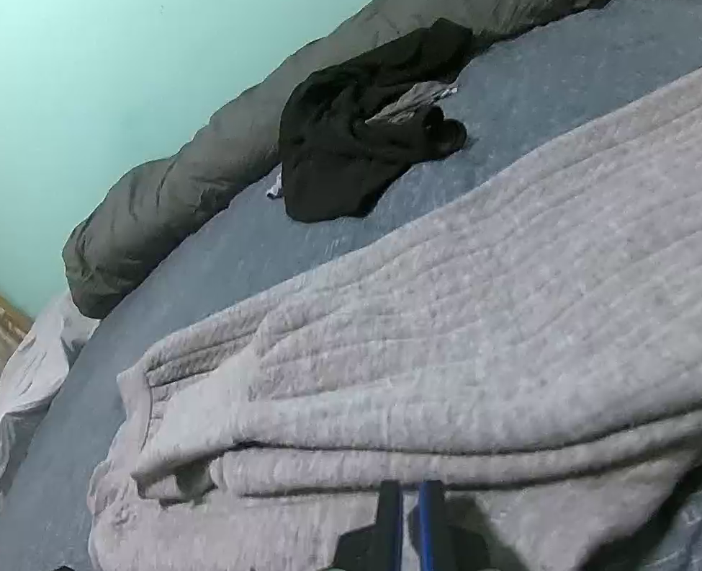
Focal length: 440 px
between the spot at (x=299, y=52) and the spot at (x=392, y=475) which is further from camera the spot at (x=299, y=52)
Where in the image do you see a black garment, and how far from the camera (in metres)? (x=365, y=125), 0.52m
